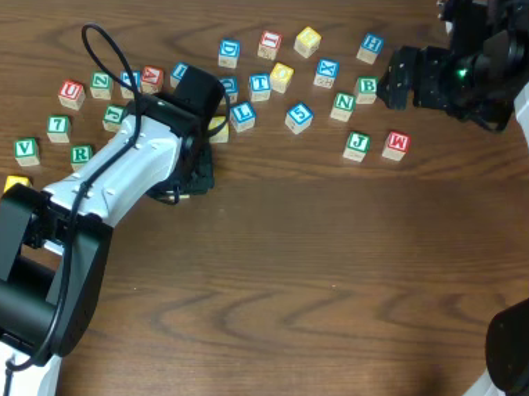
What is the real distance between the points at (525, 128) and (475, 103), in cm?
13.2
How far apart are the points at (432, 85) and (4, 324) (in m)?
0.498
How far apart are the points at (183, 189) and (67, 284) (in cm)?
36.5
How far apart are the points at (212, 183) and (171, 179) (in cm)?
6.9
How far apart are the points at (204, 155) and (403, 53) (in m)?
0.283
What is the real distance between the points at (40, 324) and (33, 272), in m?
0.046
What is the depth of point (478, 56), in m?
0.632
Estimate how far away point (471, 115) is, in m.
0.695
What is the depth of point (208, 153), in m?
0.848
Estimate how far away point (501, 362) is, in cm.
50.7
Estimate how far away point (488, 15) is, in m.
0.609
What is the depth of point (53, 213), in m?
0.520
